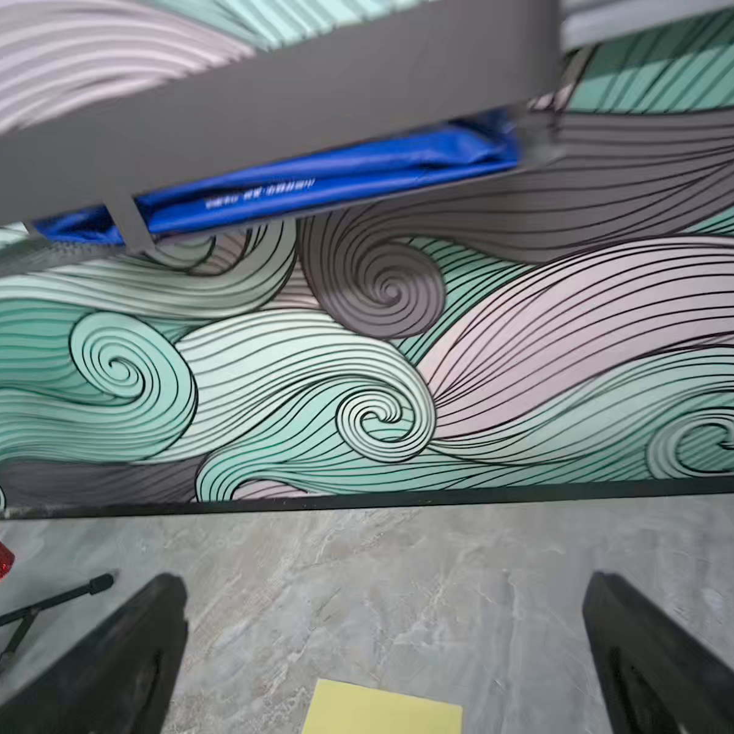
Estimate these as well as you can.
What's the planar correction from the current tool axis to the yellow square paper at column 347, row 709? Give it in cm. Digits only. Positive means right and up.
Answer:
-2.7, -27.5
I need the approach-axis distance from the fingertips to the yellow square paper. Give it in cm. Digits only.
Answer:
10.8
